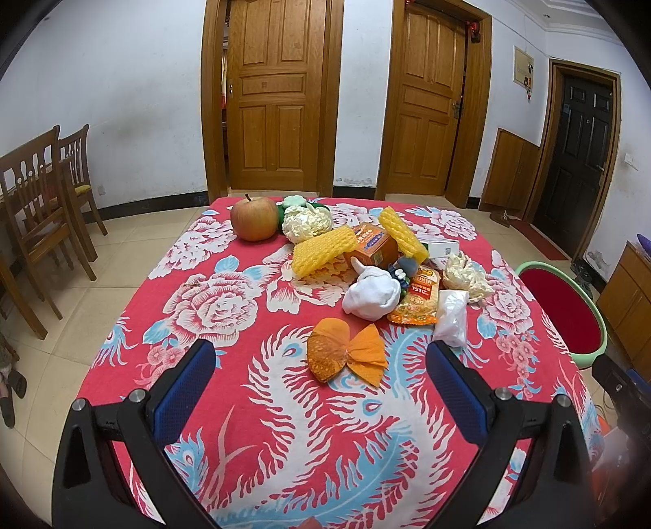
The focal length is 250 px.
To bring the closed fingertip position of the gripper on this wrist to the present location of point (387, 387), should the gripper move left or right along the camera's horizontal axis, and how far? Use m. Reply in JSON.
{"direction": "right", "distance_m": 0.054}

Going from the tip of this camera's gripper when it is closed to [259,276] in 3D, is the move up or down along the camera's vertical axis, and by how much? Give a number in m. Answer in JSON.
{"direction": "up", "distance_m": 0.026}

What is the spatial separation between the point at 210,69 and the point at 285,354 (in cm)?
190.2

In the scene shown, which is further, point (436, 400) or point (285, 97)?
point (285, 97)

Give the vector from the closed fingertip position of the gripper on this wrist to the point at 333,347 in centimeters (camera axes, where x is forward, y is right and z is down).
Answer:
(6.0, 0.9, 2.7)

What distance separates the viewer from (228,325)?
0.227m

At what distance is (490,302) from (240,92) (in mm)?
2173

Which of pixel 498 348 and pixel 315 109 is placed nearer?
pixel 498 348

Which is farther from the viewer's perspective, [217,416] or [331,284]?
[331,284]

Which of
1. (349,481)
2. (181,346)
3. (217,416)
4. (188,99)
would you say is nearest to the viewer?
(349,481)

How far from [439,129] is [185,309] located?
2.472 meters

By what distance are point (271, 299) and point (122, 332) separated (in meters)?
0.175

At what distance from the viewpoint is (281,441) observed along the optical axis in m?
0.142

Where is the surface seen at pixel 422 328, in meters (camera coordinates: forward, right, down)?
(0.235, 0.102, 0.060)

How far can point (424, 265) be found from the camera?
288 millimetres

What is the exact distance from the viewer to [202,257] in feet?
1.046

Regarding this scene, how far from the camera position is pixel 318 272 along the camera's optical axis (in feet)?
0.995

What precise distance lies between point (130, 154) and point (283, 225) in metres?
2.051

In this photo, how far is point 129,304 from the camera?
0.232 metres

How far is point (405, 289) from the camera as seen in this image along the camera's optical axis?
0.769 ft

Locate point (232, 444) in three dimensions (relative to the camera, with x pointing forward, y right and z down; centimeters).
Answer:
(13.5, -6.3, 12.2)

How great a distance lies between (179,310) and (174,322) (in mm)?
17

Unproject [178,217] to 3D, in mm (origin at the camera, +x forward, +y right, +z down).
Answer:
(1658, -1101, -392)

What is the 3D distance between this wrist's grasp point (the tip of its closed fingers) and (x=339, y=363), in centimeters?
7.1

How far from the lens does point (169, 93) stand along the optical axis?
121.9 centimetres

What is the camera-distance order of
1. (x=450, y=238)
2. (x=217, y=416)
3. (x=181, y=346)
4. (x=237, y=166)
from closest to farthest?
(x=217, y=416) → (x=181, y=346) → (x=450, y=238) → (x=237, y=166)

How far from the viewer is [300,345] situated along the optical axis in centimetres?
21.6
